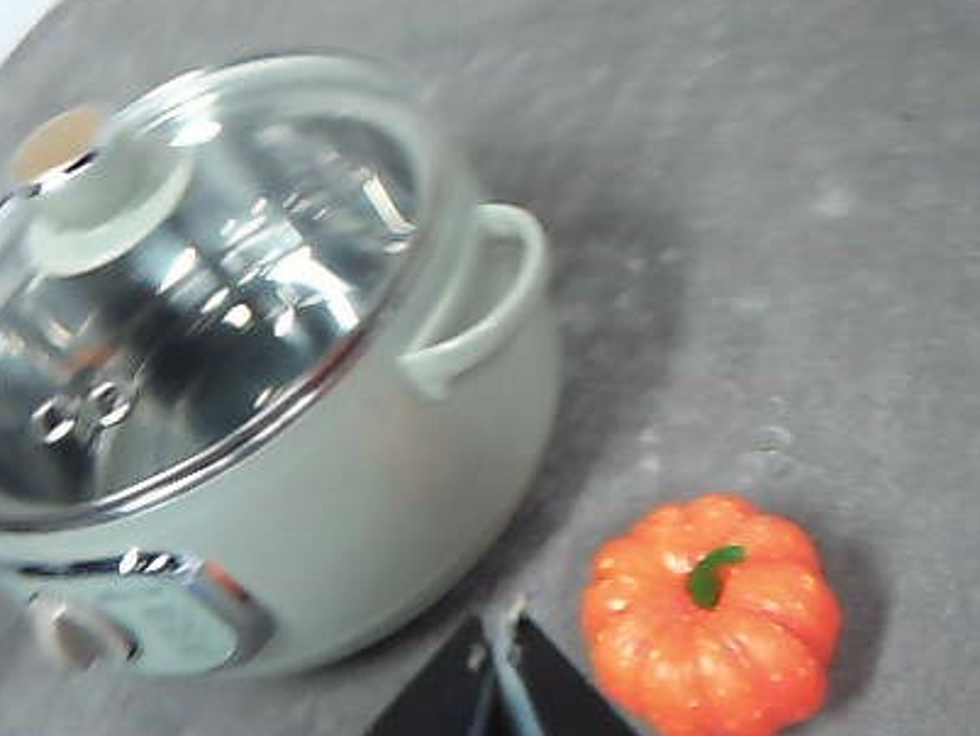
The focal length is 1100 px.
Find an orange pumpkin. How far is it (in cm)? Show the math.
Pixel: (708, 605)
Edges: (590, 654), (831, 594)
Apparent span = √((831 - 590)² + (654 - 594)²) = 248 px
Physical span ≈ 7.7 cm
Depth = focal length × physical span / apparent span = 1100 × 7.7 / 248 = 34.2 cm
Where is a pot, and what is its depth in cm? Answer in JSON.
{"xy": [225, 391], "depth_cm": 54.0}
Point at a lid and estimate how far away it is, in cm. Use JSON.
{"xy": [188, 257], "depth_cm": 51.3}
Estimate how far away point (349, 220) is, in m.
0.502
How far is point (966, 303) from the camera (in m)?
0.430
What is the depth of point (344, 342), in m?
0.346
